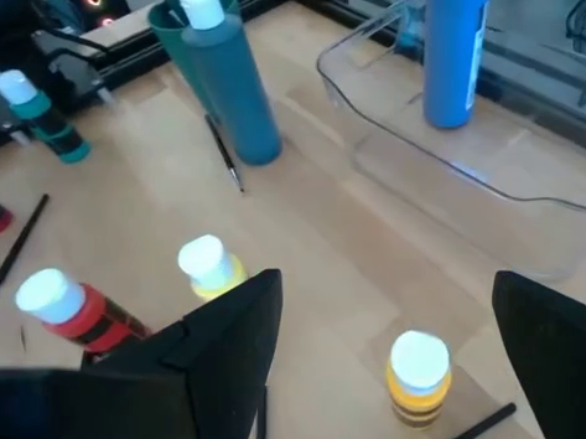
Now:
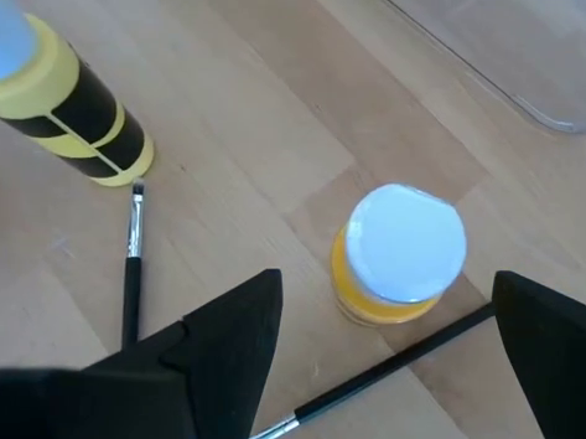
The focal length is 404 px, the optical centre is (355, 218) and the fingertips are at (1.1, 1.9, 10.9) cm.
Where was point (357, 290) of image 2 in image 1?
[401, 385]
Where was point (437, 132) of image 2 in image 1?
[456, 290]
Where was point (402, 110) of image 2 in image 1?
[430, 277]
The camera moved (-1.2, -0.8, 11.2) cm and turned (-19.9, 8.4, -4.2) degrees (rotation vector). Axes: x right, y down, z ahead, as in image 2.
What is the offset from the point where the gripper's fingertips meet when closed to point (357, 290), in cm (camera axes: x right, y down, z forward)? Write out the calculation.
Same point in image 1: (401, 385)
Lens distortion: small
Without the rotation = (401, 385) rotated by (19.9, -8.4, 4.2) degrees = (333, 236)
Parallax in y = 236 - 290 = -54 px
Pixels from centre = 236 - 218 = 18 px
Depth = (focal length × move down - pixels from centre × move ahead) / parallax = (404 × (-0.8) - 18 × 11.2) / (-54) = (-323.2 - 201.6) / (-54) = -524.8 / (-54) = 9.7 cm
Right of the camera = (x - centre x) × depth / focal length = (357 - 355) × 9.7 / 404 = 0.0 cm
Down from the camera = (y - centre y) × depth / focal length = (290 - 218) × 9.7 / 404 = 1.7 cm
Offset = (right, down, depth) - fingertips = (0.0, 1.7, 9.7) - (1.1, 1.9, 10.9) = (-1.1, -0.2, -1.2) cm
Between the fingers? yes
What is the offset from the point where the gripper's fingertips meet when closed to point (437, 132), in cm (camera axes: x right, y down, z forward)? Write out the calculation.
Same point in image 1: (456, 290)
Lens distortion: small
Without the rotation = (456, 290) rotated by (19.9, -8.4, 4.2) degrees = (394, 153)
Parallax in x = 394 - 437 = -43 px
Pixels from centre = 394 - 355 = 39 px
Depth = (focal length × move right - pixels from centre × move ahead) / parallax = (404 × (-1.2) - 39 × 11.2) / (-43) = (-484.8 - 436.8) / (-43) = -921.6 / (-43) = 21.4 cm
Right of the camera = (x - centre x) × depth / focal length = (437 - 355) × 21.4 / 404 = 4.3 cm
Down from the camera = (y - centre y) × depth / focal length = (132 - 218) × 21.4 / 404 = -4.6 cm
Offset = (right, down, depth) - fingertips = (4.3, -4.6, 21.4) - (1.1, 1.9, 10.9) = (3.2, -6.5, 10.5) cm
Between the fingers? no
